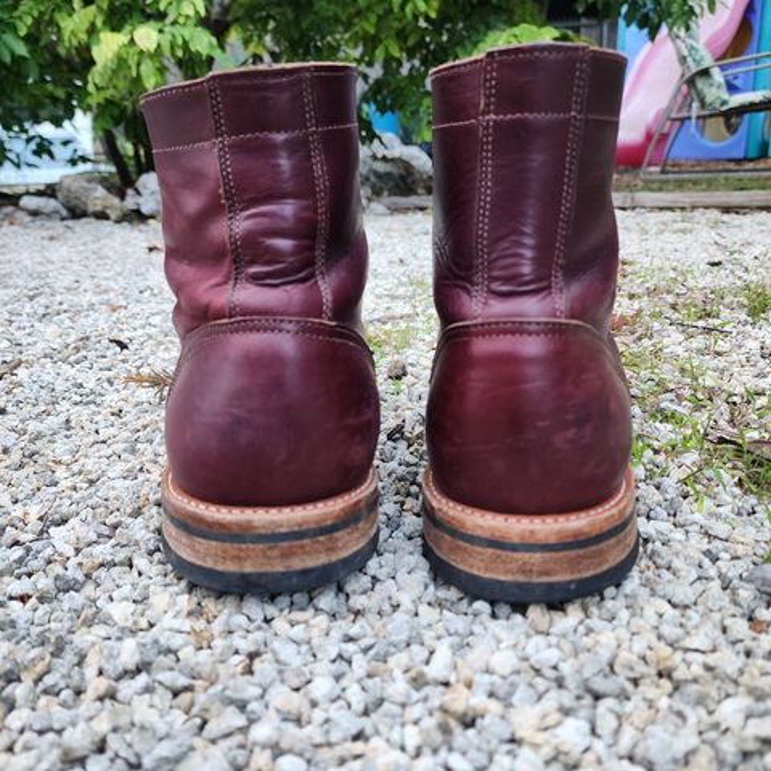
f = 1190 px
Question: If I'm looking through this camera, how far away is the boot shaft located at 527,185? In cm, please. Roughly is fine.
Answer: The camera is 42 centimeters from the boot shaft located at 527,185.

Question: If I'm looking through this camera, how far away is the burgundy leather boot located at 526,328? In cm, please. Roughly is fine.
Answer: The camera is 43 centimeters from the burgundy leather boot located at 526,328.

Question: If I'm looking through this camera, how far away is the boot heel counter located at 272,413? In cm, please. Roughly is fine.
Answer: The camera is 42 centimeters from the boot heel counter located at 272,413.

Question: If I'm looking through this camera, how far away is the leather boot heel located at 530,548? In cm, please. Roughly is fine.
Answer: The camera is 42 centimeters from the leather boot heel located at 530,548.

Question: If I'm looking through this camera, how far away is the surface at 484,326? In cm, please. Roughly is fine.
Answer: The camera is 43 centimeters from the surface at 484,326.

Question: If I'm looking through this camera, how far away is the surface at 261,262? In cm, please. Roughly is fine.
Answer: The camera is 43 centimeters from the surface at 261,262.

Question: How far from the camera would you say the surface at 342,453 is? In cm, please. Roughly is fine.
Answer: 43 centimeters or so.

